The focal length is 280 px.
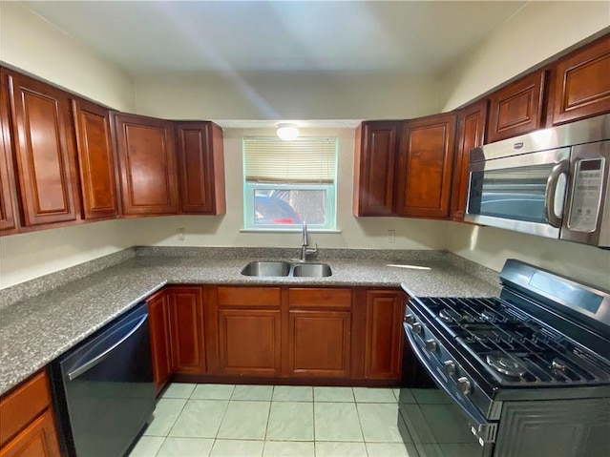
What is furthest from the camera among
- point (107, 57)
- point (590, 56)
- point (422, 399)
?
point (107, 57)

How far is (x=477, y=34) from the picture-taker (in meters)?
1.68

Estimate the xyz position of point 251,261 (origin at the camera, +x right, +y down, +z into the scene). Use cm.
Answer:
(-50, 31, 257)

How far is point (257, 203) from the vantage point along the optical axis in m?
2.76

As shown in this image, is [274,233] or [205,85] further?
[274,233]

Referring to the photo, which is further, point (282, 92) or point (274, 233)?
point (274, 233)

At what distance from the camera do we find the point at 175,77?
228cm

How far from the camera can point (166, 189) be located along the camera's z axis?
232cm

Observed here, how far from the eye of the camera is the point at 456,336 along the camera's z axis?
122cm

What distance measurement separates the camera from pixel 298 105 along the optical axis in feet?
7.42

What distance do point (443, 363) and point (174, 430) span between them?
1.72 m

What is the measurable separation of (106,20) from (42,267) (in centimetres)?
155

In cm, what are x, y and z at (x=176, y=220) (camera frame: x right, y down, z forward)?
(-125, -7, 268)

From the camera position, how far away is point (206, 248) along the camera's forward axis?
2711 millimetres

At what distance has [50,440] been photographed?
45.0 inches

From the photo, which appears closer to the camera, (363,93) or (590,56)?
(590,56)

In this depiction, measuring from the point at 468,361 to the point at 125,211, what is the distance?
2.34 m

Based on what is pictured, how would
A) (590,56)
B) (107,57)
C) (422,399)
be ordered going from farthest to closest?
(107,57) > (422,399) > (590,56)

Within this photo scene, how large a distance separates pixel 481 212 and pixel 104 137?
2.49m

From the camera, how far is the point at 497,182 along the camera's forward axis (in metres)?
1.45

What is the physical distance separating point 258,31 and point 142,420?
97.3 inches

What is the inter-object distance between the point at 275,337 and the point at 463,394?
54.5 inches

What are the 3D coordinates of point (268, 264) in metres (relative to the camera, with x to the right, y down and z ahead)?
(-0.34, 0.34, 2.62)
